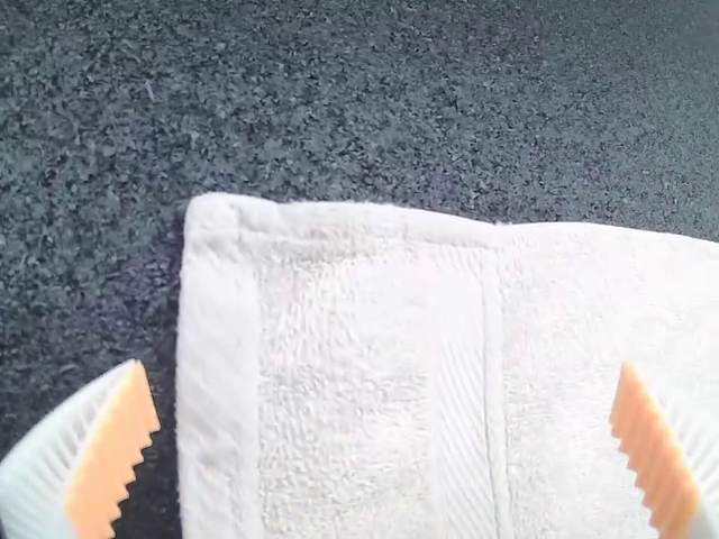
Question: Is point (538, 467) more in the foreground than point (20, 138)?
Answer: no

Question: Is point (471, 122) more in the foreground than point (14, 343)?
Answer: no

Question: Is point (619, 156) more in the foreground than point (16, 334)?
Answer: no

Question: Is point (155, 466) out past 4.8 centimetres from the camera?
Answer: yes

